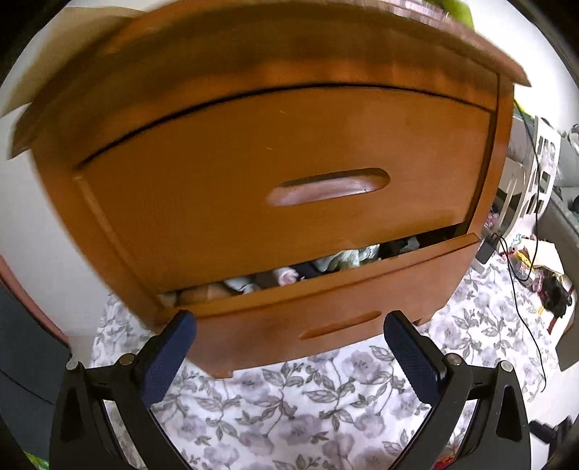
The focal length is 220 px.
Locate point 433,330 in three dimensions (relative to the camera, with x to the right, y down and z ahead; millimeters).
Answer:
(313, 177, 381)

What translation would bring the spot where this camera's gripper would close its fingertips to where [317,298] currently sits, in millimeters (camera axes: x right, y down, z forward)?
(27, 11, 67)

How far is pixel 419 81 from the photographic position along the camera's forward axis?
10.8 cm

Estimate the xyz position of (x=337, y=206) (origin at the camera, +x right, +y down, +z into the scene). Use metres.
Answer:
(0.040, -0.034, 0.176)

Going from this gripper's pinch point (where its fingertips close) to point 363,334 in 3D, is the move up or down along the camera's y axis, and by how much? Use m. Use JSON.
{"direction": "down", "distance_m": 0.086}

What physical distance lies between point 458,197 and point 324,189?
0.544 feet

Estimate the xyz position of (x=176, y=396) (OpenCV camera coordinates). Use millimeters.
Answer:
(-235, 310, 343)

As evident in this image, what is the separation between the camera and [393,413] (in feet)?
0.927

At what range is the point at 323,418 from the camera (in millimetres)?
302

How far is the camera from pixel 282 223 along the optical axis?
0.177 m

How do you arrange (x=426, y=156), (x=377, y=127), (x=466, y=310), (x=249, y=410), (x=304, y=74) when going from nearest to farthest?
(x=304, y=74) < (x=377, y=127) < (x=426, y=156) < (x=249, y=410) < (x=466, y=310)

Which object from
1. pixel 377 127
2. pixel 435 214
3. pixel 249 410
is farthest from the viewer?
pixel 249 410

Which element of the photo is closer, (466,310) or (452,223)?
(452,223)

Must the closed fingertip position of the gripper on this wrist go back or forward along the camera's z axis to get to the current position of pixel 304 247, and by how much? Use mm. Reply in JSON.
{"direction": "forward", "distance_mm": 68}

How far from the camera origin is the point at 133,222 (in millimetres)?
144

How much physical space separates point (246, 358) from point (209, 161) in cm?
24.3

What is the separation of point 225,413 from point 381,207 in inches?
16.78

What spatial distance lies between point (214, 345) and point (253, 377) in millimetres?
206

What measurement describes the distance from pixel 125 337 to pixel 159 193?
551 mm

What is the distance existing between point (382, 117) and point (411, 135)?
0.110ft

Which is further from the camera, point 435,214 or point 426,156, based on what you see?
point 435,214

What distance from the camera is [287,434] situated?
287 millimetres

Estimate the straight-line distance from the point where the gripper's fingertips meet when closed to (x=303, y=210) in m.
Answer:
0.078

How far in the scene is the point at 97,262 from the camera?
14.8 centimetres

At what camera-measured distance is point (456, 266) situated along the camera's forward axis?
227 millimetres

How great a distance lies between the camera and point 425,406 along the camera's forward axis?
0.898 ft

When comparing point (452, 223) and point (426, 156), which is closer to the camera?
point (426, 156)
